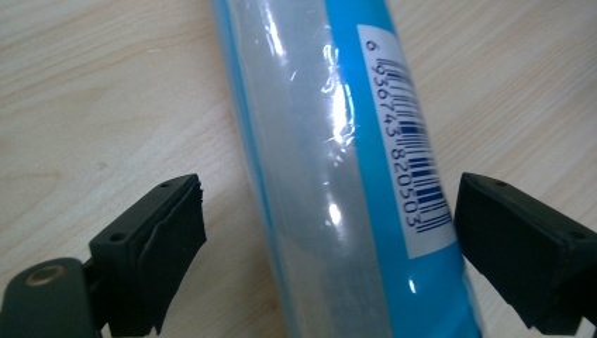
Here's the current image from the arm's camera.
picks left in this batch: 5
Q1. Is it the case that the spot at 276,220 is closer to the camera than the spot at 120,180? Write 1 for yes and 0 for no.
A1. 1

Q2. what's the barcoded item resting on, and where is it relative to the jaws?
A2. It's lying on a light wood-grain surface, between the two black jaws.

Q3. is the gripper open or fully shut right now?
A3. It's open, with its two jaws spread apart.

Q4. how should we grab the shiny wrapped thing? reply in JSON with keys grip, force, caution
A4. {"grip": "close the jaws evenly on both long sides", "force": "gentle", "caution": "the glossy wrapping may slip or crumple, so check the hold before lifting"}

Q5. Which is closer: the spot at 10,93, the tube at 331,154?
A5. The tube at 331,154.

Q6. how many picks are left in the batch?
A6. 5 picks

